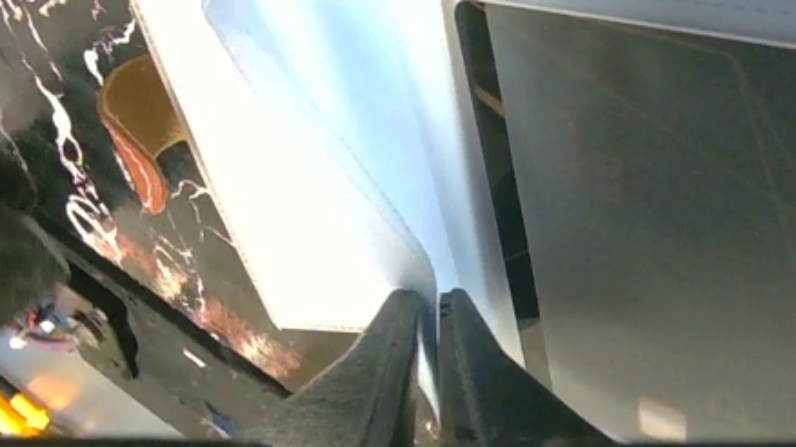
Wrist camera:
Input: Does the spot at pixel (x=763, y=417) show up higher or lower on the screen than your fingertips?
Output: The spot at pixel (x=763, y=417) is lower in the photo.
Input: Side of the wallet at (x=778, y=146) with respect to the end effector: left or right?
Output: I'd say right.
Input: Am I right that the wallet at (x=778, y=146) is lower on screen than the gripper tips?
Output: No.
